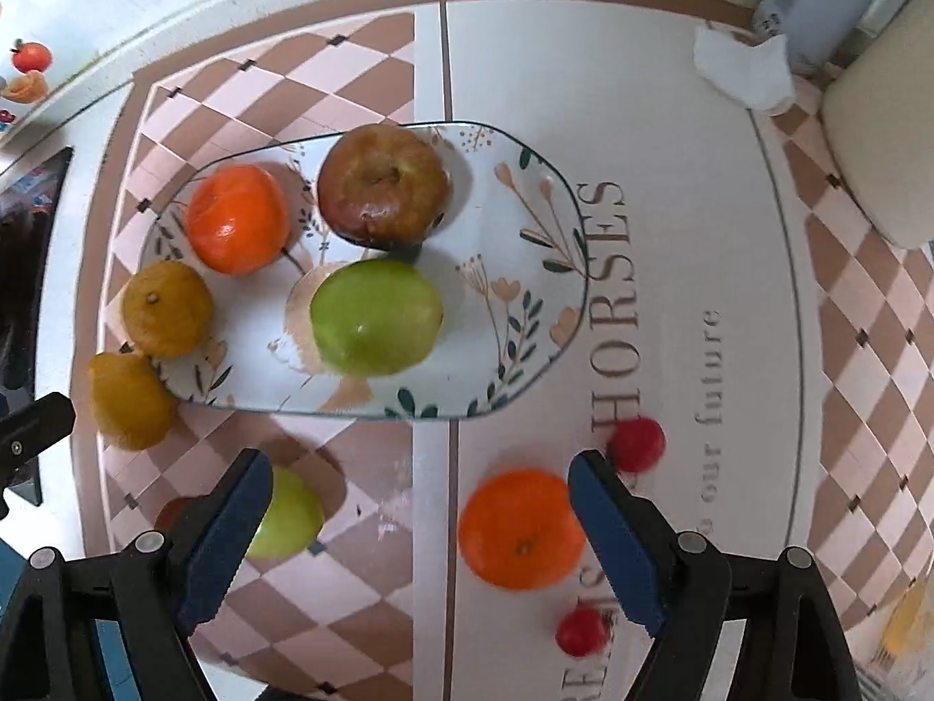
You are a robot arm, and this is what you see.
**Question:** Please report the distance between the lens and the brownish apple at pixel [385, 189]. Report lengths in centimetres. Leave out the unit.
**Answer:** 17.6

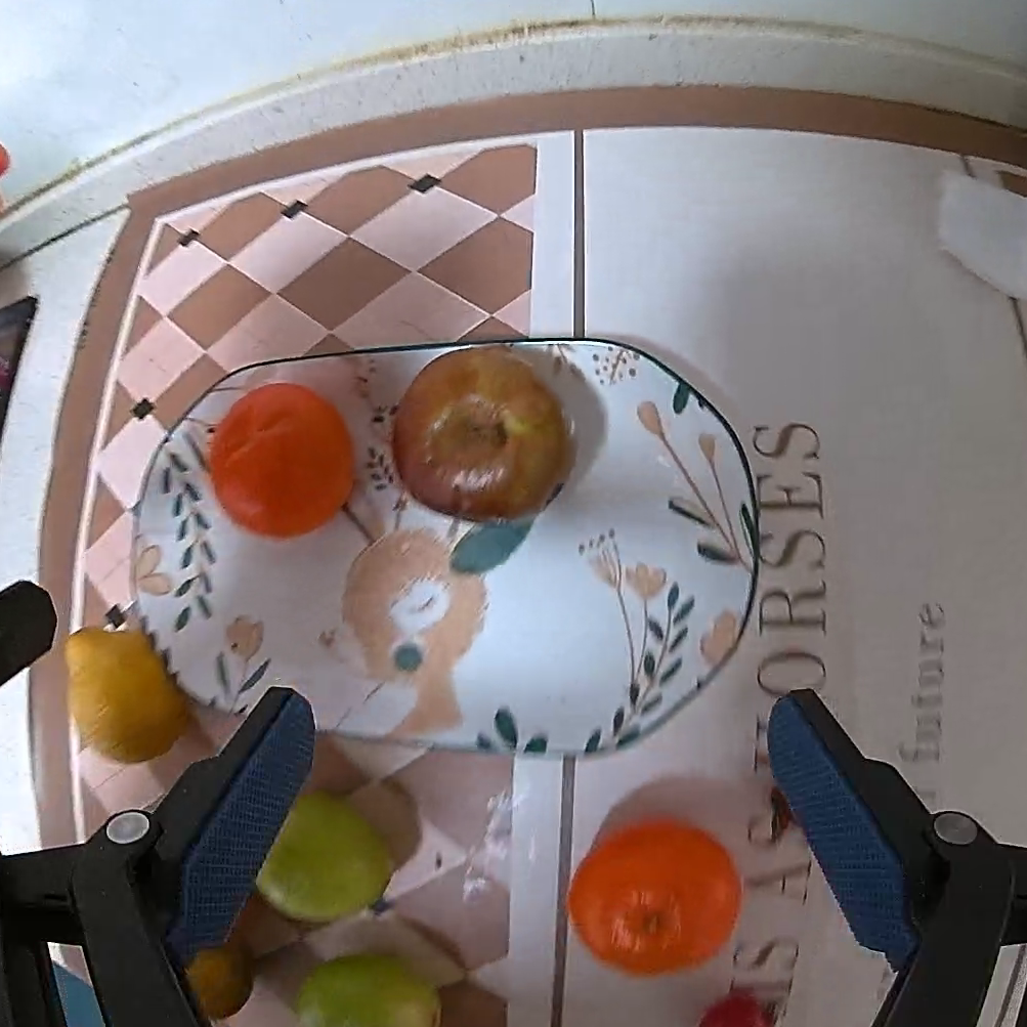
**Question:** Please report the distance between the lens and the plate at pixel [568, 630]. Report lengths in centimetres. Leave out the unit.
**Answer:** 24.1

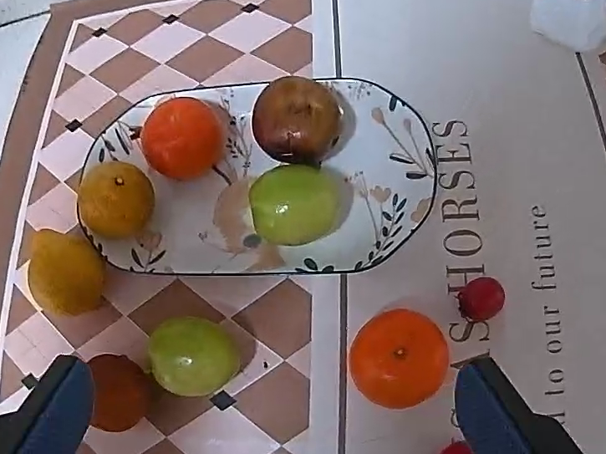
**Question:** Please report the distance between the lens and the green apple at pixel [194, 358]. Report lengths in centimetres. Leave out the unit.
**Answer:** 31.4

